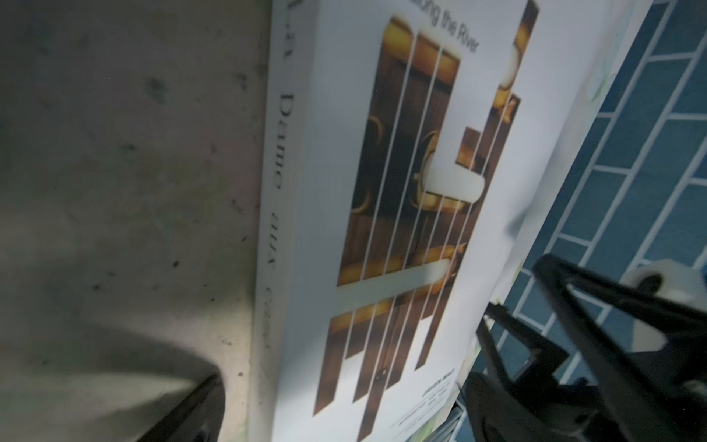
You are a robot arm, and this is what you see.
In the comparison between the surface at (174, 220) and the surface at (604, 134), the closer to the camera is the surface at (174, 220).
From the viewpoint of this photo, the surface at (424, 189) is 9.3 centimetres away.
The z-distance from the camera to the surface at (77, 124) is 5.2 centimetres.
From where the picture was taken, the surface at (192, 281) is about 7.6 centimetres away.
